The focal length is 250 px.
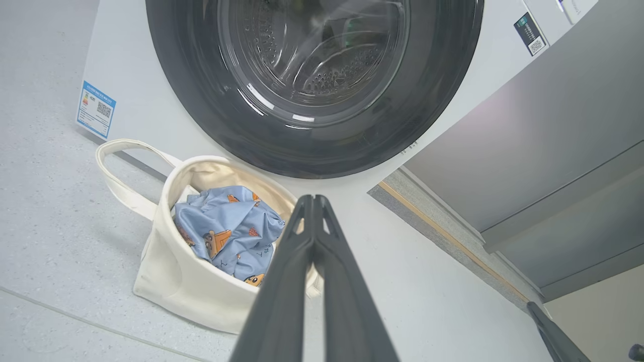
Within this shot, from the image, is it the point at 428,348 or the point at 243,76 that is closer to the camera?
the point at 243,76

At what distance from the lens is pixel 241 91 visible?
0.446 metres

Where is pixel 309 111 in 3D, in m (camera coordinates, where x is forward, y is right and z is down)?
(0.474, -0.022, -0.120)

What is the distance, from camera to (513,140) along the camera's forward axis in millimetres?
1310

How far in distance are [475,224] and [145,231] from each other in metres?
1.860

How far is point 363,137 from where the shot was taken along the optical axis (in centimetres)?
45.3

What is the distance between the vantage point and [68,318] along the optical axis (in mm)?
352

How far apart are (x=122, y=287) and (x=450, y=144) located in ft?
4.854

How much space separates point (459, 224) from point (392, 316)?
0.996 m

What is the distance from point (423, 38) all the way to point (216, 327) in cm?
60.2

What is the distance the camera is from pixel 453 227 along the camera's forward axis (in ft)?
4.894

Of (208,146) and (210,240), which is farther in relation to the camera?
(208,146)

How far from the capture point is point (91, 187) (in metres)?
0.491

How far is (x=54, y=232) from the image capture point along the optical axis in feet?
1.335

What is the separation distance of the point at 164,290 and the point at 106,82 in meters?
0.402

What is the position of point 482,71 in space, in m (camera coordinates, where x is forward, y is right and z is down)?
(0.401, 0.268, -0.171)

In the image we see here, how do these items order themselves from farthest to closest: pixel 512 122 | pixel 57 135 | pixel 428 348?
pixel 512 122
pixel 428 348
pixel 57 135

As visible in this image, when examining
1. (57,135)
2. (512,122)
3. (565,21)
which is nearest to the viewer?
(565,21)

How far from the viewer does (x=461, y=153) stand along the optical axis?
139.0 centimetres

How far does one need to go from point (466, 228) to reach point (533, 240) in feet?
1.645

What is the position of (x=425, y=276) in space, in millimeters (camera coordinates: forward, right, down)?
(1133, 485, 476)

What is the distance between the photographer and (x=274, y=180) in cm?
56.4

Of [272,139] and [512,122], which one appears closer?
[272,139]
